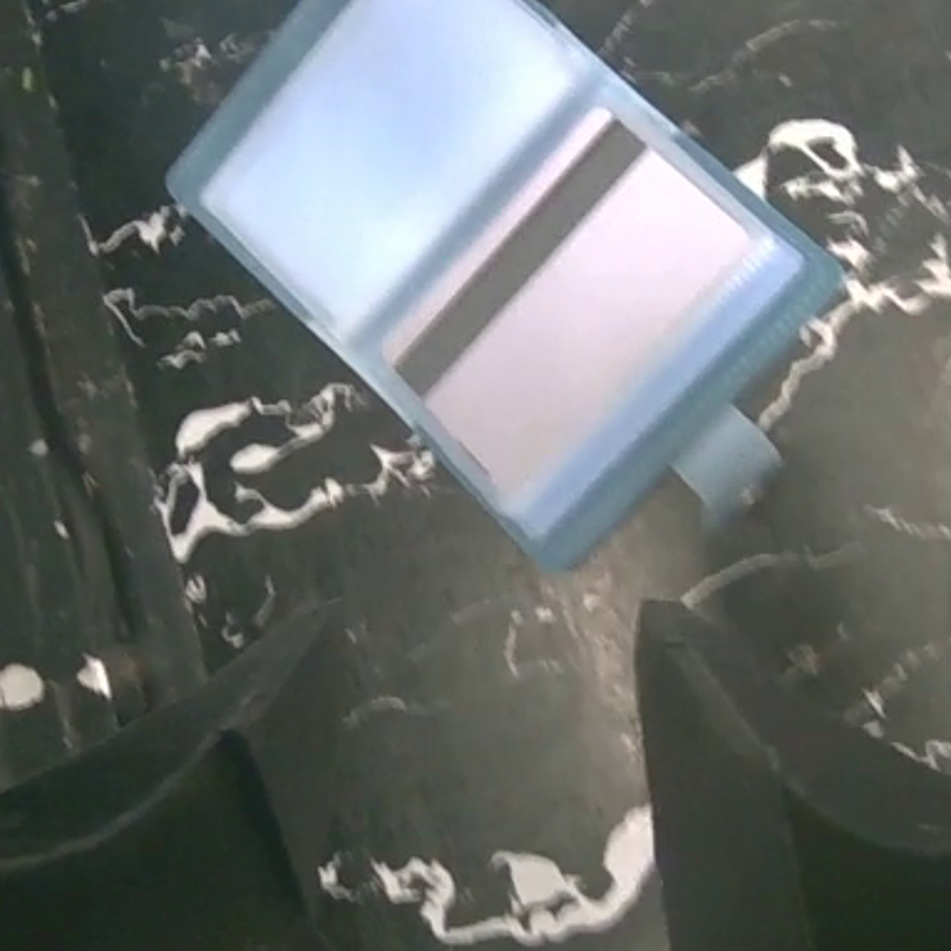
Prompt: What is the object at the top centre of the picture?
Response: A blue card holder

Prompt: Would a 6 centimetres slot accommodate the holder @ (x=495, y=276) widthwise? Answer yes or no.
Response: No.

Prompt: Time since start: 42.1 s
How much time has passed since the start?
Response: 42.1 s

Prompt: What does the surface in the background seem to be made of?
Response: Dark marble, or something patterned like it

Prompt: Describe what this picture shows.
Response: A blue card holder with a clear pocket and a card with a dark stripe lies on a dark surface with white veins, in front of two black gripper fingers.

